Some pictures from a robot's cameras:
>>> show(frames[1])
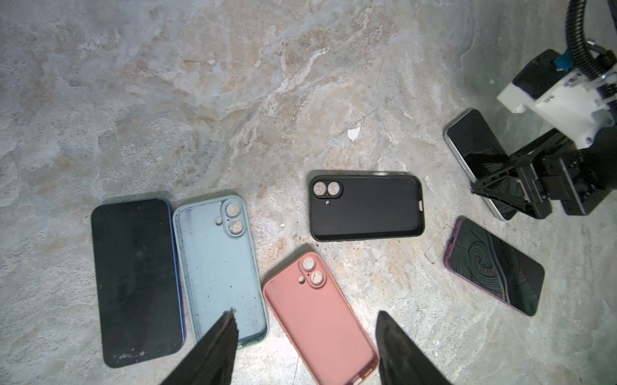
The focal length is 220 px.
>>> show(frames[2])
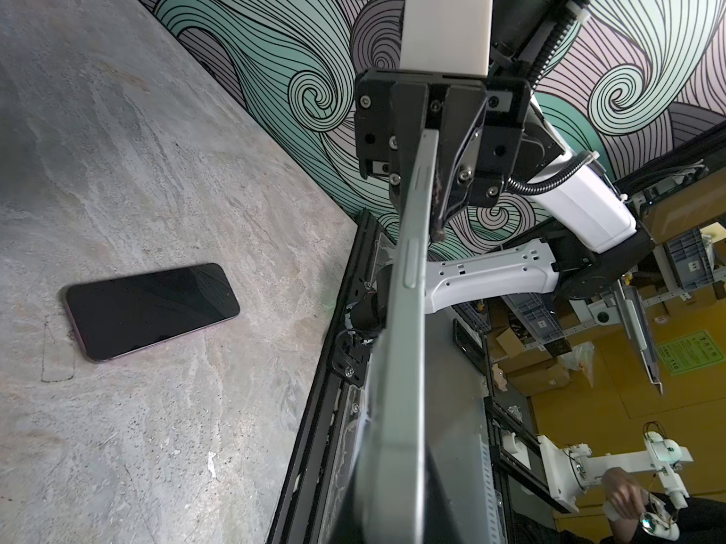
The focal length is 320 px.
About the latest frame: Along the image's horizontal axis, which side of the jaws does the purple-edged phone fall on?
left
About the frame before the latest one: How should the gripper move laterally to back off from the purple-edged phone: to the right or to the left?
left
